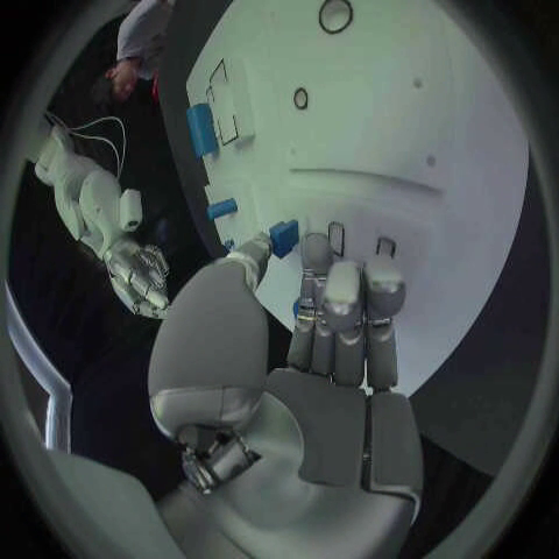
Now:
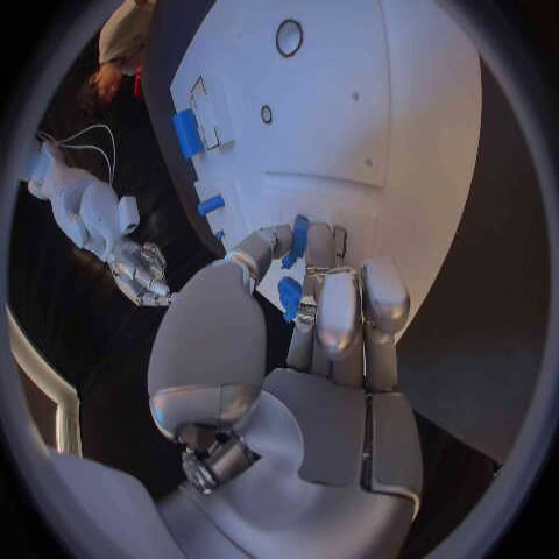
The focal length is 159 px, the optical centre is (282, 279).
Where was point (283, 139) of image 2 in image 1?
[319, 127]
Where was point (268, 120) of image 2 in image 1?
[303, 105]
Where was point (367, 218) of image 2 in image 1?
[420, 229]
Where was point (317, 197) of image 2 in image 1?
[359, 200]
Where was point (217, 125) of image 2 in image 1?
[236, 114]
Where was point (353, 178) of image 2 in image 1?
[408, 178]
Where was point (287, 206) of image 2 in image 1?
[317, 211]
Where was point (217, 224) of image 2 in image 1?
[227, 232]
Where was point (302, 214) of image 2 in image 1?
[337, 221]
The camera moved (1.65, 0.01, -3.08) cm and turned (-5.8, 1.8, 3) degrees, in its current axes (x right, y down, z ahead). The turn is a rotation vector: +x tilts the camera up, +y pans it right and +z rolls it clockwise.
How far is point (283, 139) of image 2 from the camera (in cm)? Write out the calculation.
Same point in image 1: (319, 127)
Lens distortion: too large to triangulate
Depth by eye ≈ 10.6 cm
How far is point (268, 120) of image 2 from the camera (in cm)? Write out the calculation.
Same point in image 1: (303, 105)
Lens distortion: too large to triangulate
Depth by eye ≈ 10.5 cm
